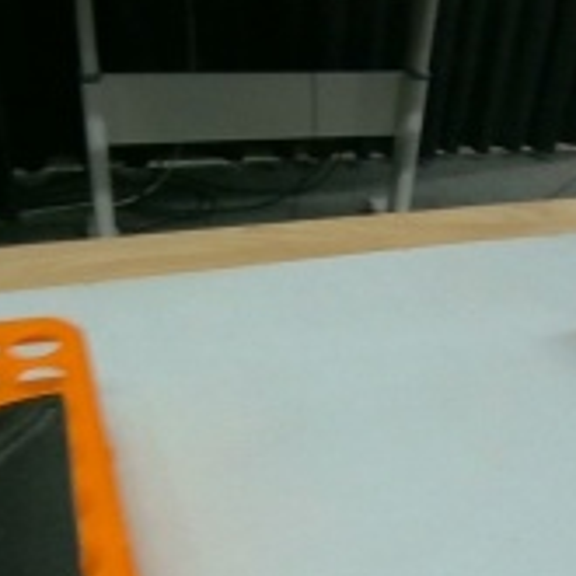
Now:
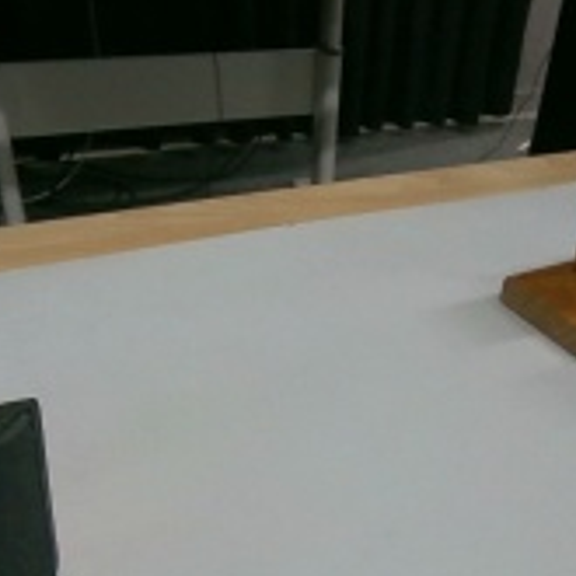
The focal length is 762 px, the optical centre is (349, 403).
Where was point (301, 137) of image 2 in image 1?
[380, 157]
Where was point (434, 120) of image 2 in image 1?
[511, 146]
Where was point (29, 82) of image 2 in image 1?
[130, 93]
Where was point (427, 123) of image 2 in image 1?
[503, 149]
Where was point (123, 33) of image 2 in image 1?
[219, 49]
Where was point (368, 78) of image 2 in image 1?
[449, 102]
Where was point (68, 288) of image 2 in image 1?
[209, 296]
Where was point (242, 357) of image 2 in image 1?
[370, 370]
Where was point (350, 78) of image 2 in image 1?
[433, 102]
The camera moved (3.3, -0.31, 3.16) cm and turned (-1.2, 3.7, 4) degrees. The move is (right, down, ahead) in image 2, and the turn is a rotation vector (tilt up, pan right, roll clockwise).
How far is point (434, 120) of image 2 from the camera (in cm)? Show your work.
Same point in image 1: (511, 146)
Lens distortion: small
Without the rotation = (511, 146) rotated by (1.2, -3.7, -4) degrees = (443, 122)
Shift in x = 443 − 434 = 9 px, too small to triangulate
Estimated depth ≈ 260.0 cm
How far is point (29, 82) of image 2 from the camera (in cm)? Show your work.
Same point in image 1: (130, 93)
Lens distortion: small
Without the rotation = (130, 93) rotated by (1.2, -3.7, -4) degrees = (51, 85)
Shift in x = 51 − 29 = 22 px
Pixels from centre = 51 − 349 = -298 px
Depth = (focal length × move right − pixels from centre × move ahead) / shift = (762 × 3.3 − (-298) × 3.16) / 22 = (2514.6 − (-941.68)) / 22 = 3456.28 / 22 = 157.1 cm
